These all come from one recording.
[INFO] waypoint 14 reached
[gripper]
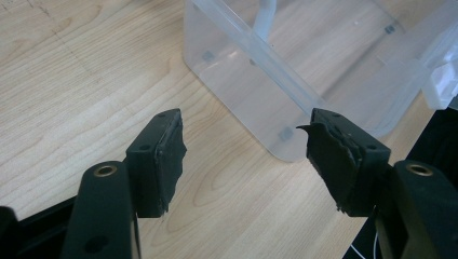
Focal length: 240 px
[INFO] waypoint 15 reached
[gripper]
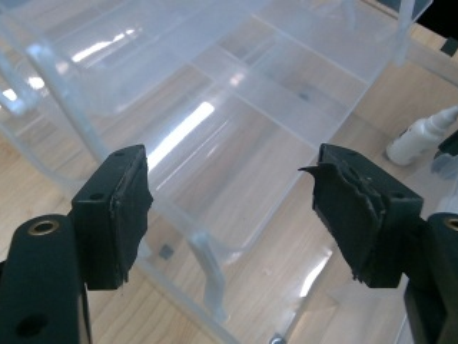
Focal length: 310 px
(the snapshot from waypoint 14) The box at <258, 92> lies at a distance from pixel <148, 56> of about 0.122 m.
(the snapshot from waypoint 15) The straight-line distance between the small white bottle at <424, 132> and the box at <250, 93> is 0.189 m.
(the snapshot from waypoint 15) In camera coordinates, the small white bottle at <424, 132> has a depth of 0.324 m.
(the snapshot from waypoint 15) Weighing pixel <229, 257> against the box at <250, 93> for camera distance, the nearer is pixel <229, 257>.
